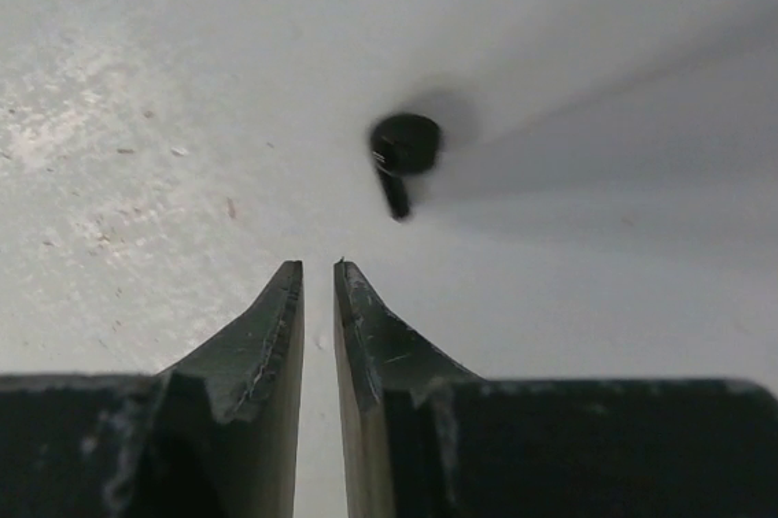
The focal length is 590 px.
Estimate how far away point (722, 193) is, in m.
0.13
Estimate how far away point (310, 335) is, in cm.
19.5
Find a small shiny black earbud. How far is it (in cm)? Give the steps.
Location: (406, 133)
Endpoints: (371, 148), (421, 173)
Apparent size = √((421 - 371)² + (173 - 148)²) = 56 px
Actual size ≈ 1.4 cm
Distance = focal length · actual size / apparent size = 590 · 1.4 / 56 = 14.8 cm
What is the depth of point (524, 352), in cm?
16.9
